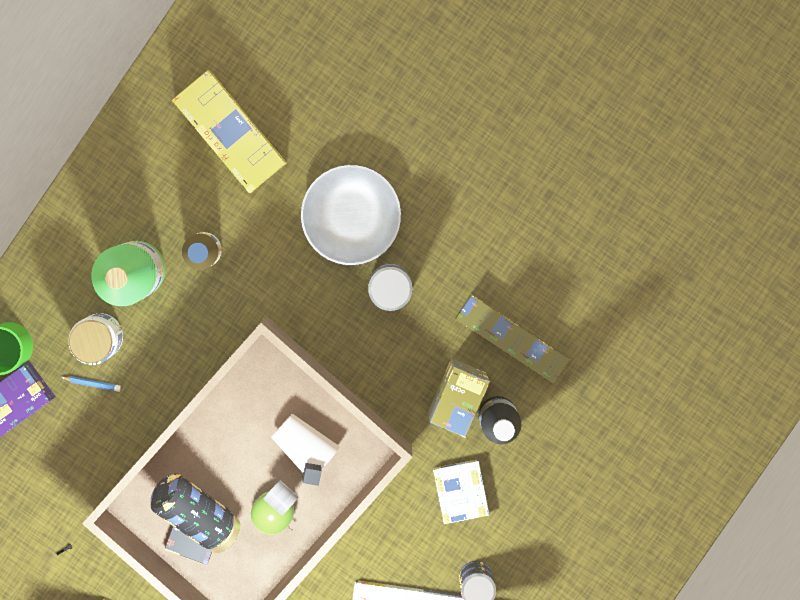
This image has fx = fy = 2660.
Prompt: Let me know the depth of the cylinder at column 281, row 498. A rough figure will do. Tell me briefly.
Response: 4.0 m.

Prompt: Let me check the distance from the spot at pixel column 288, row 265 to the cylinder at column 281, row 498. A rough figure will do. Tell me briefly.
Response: 0.4 m or so.

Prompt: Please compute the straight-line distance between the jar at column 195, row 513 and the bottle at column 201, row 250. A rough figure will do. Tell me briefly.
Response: approx 0.4 m

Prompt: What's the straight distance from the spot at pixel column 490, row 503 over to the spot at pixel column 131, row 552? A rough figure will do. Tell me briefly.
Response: Close to 0.6 m.

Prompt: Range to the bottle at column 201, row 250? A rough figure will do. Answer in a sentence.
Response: It's roughly 3.9 m from the lens.

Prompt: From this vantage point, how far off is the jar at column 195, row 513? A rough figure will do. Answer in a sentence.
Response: I'd estimate 4.0 m.

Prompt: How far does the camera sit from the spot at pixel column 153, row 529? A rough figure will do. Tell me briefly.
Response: Approximately 4.1 m.

